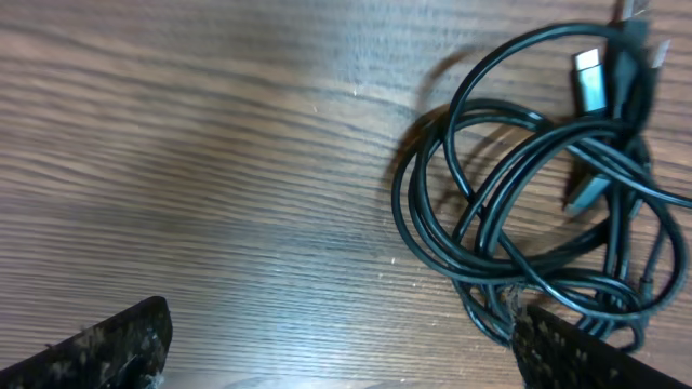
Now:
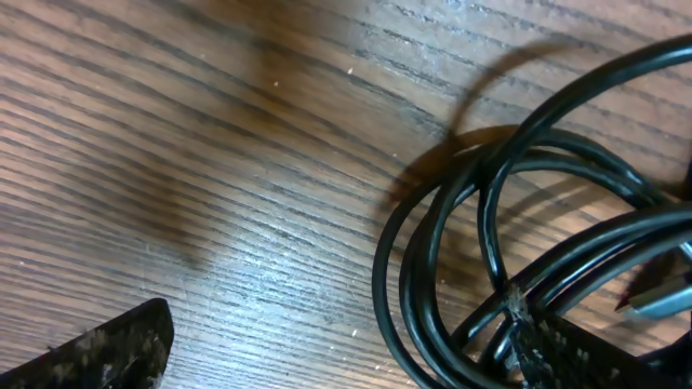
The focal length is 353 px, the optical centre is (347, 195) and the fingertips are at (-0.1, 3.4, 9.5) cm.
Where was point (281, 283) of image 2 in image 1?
[339, 233]
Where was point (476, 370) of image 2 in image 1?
[469, 253]
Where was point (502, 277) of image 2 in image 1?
[471, 193]
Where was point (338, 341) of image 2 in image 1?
[384, 270]
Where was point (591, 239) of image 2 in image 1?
[515, 156]
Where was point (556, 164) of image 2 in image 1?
[484, 118]
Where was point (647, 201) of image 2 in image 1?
[547, 128]
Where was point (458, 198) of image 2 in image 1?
[431, 150]
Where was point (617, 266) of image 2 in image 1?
[535, 165]
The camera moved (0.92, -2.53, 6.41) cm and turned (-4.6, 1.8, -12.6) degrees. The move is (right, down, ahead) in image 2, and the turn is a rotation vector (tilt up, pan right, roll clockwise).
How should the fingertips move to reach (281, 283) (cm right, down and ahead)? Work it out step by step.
Same point in image 1: (339, 233)
Lens distortion: small
With the camera's turn undone = (339, 233) rotated by (4.6, -1.8, 12.6) degrees = (323, 201)
Parallax in y = 201 - 283 = -82 px
Pixels from centre = 201 - 195 = 6 px
Depth = (focal length * move down - pixels from centre * move ahead) / parallax = (353 * (-2.53) - 6 * 6.41) / (-82) = (-893.09 - 38.46) / (-82) = -931.55 / (-82) = 11.4 cm
Right of the camera = (x - centre x) * depth / focal length = (281 - 347) * 11.4 / 353 = -2.1 cm
Down from the camera = (y - centre y) * depth / focal length = (283 - 195) * 11.4 / 353 = 2.8 cm
From the fingertips = (right, down, depth) - fingertips = (-2.1, 2.8, 11.4) - (-0.1, 3.4, 9.5) = (-2.0, -0.6, 1.9) cm
Would closing now pinch that exact spot? no
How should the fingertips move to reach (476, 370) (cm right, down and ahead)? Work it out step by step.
Same point in image 1: (469, 253)
Lens distortion: small
With the camera's turn undone = (469, 253) rotated by (4.6, -1.8, 12.6) degrees = (443, 247)
Parallax in y = 247 - 370 = -123 px
Pixels from centre = 247 - 195 = 52 px
Depth = (focal length * move down - pixels from centre * move ahead) / parallax = (353 * (-2.53) - 52 * 6.41) / (-123) = (-893.09 - 333.32) / (-123) = -1226.41 / (-123) = 10.0 cm
Right of the camera = (x - centre x) * depth / focal length = (476 - 347) * 10.0 / 353 = 3.7 cm
Down from the camera = (y - centre y) * depth / focal length = (370 - 195) * 10.0 / 353 = 5.0 cm
From the fingertips = (right, down, depth) - fingertips = (3.7, 5.0, 10.0) - (-0.1, 3.4, 9.5) = (3.8, 1.6, 0.5) cm
Would closing now pinch that exact spot? maybe
